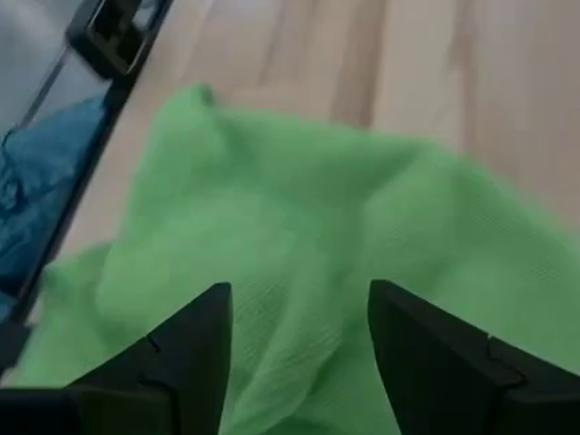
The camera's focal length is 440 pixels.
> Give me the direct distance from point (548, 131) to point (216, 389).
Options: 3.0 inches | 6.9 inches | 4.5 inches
6.9 inches
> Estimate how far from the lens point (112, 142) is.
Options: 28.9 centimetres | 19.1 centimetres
28.9 centimetres
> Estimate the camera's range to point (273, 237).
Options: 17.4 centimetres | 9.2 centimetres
17.4 centimetres
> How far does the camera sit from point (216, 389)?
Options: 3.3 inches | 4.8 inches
3.3 inches
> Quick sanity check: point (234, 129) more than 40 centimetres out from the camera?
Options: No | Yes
No
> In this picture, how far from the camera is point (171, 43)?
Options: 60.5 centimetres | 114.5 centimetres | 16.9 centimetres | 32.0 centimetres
32.0 centimetres
